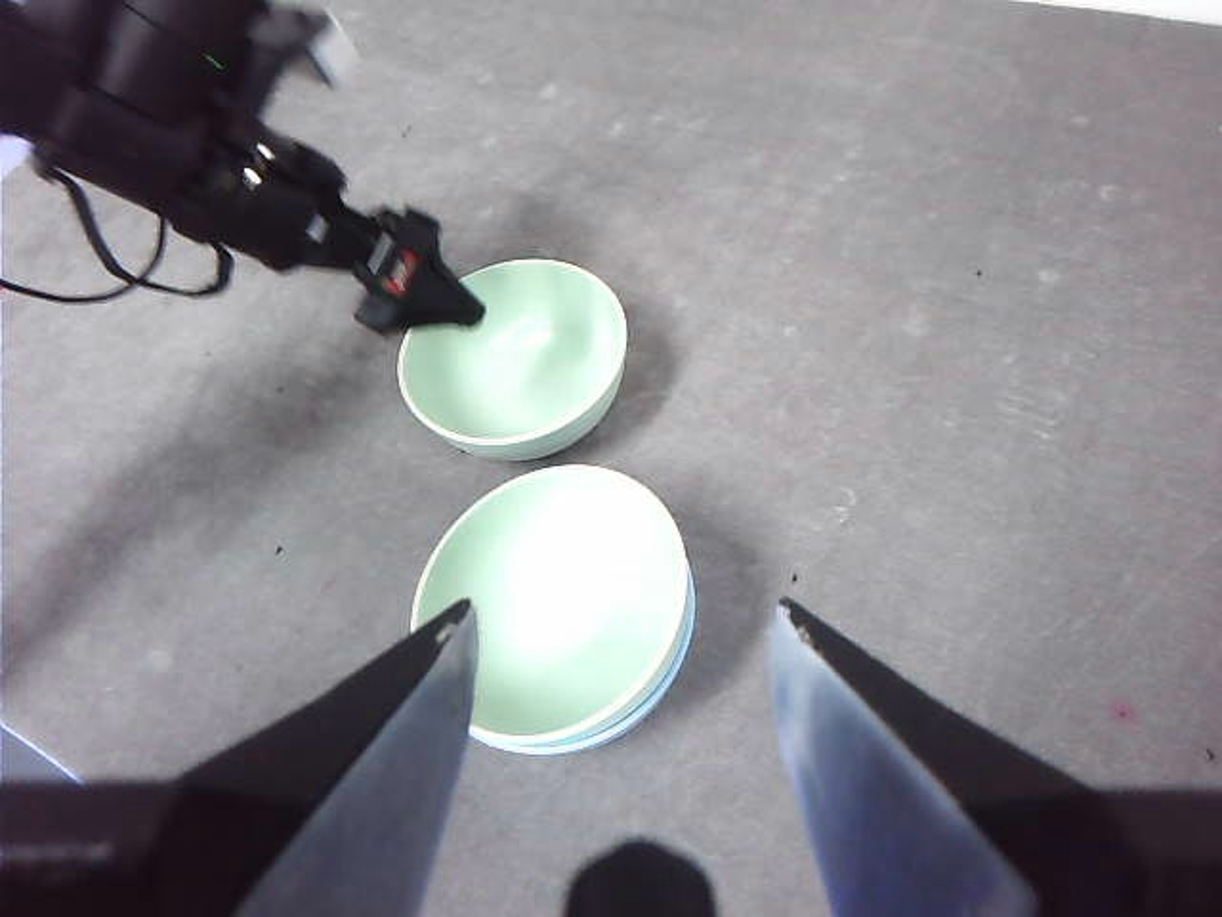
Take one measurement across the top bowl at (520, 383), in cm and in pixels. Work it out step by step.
Real span: about 12.9 cm
Edges: (444, 434), (600, 283)
Span in the image = sqrt((600 - 444)^2 + (434 - 283)^2) = 217 px
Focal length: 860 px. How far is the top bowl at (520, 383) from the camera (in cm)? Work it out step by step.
Distance = focal length * real span / span in the image = 860 * 12.9 / 217 = 51.1 cm
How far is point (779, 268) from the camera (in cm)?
56.7
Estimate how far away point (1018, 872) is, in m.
0.07
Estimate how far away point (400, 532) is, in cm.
50.6
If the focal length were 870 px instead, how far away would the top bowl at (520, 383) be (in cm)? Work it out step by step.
Distance = focal length * real span / span in the image = 870 * 12.9 / 217 = 51.7 cm
